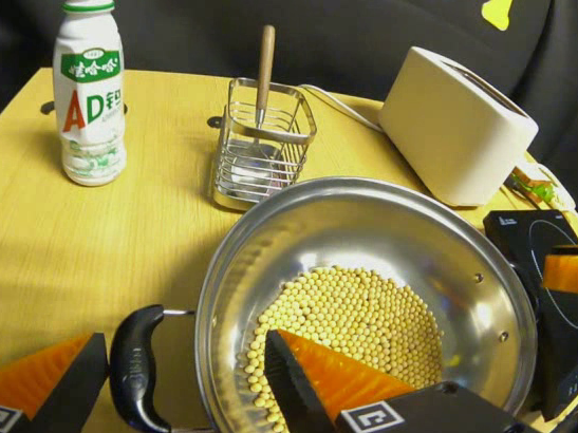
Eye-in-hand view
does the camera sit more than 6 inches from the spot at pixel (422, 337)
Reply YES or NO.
YES
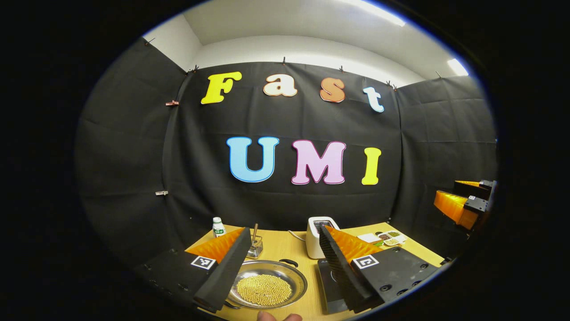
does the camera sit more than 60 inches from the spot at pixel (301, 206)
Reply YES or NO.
NO
